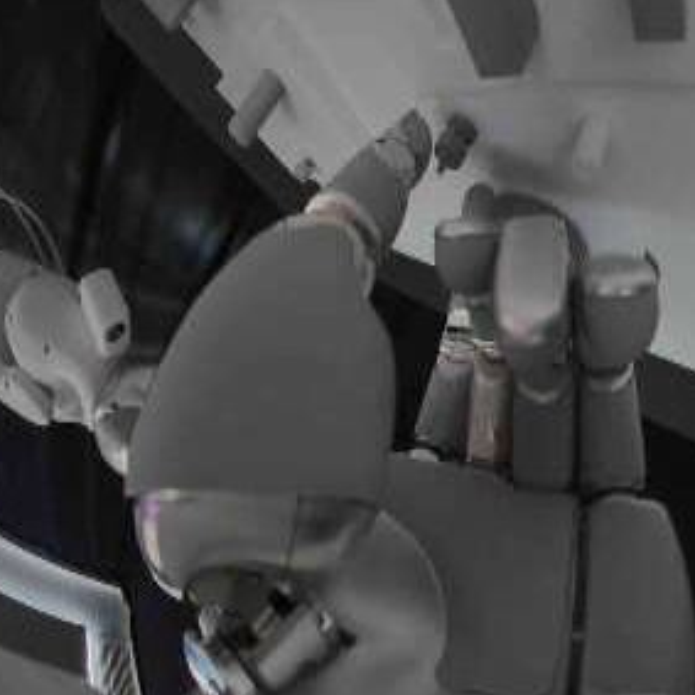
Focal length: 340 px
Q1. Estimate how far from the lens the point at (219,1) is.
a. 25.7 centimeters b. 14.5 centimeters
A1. b

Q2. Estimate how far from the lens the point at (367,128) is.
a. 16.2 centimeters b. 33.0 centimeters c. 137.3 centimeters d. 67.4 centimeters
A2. a

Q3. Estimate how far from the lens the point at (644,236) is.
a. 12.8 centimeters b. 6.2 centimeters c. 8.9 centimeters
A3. c

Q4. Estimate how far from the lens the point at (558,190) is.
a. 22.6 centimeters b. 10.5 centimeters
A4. b

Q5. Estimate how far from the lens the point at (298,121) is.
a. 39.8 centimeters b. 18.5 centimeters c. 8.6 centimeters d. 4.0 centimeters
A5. b

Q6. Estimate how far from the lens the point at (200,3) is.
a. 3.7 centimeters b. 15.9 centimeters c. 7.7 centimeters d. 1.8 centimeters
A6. b

